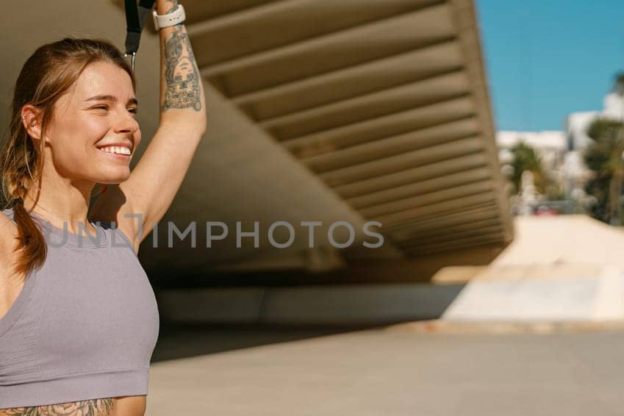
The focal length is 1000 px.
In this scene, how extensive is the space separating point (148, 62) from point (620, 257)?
30.9m

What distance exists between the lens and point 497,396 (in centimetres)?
1337

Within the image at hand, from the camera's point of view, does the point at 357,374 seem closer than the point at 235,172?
Yes

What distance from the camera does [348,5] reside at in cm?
1333

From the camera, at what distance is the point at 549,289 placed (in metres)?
35.3

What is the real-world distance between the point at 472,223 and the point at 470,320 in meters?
4.97

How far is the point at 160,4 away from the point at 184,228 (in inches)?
974

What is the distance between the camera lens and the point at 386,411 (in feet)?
38.5

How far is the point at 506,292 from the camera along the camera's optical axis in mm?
36113

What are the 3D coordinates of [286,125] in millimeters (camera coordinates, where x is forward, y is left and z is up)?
(17769, 460, 1456)

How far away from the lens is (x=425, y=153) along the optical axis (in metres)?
21.7

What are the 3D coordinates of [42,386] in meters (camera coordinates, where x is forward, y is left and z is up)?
(1.87, 0.51, -0.34)

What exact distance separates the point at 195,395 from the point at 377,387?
2744mm

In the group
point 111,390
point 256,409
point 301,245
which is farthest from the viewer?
point 301,245

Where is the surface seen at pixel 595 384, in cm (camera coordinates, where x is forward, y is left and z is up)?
(1482, -405, -254)

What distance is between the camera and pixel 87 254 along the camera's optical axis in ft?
6.48

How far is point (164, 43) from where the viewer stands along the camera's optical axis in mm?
2812

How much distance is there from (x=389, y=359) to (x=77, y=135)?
18298mm

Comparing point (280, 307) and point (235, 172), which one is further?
point (280, 307)

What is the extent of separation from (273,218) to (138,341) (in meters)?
24.6

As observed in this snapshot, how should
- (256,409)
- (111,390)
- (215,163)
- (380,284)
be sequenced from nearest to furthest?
(111,390) < (256,409) < (215,163) < (380,284)

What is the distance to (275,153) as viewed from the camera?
18742 mm

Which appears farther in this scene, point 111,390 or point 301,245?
point 301,245
